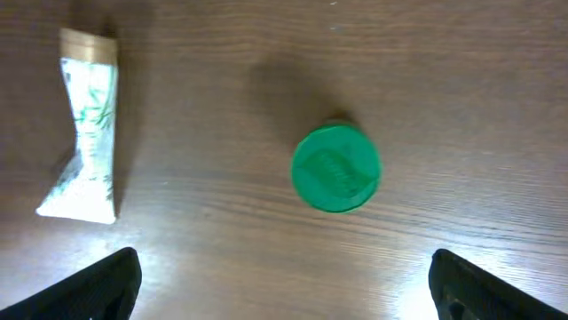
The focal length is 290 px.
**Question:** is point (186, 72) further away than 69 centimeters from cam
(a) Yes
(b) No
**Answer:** (b)

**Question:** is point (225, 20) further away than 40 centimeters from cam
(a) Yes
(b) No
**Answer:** (b)

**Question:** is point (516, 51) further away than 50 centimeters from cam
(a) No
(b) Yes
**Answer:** (a)

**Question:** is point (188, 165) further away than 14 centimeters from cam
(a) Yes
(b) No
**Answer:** (a)

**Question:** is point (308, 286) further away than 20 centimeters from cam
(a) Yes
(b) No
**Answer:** (a)

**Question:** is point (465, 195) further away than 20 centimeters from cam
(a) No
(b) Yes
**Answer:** (b)

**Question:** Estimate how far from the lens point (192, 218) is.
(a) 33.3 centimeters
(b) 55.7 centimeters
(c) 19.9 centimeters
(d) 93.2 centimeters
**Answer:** (a)

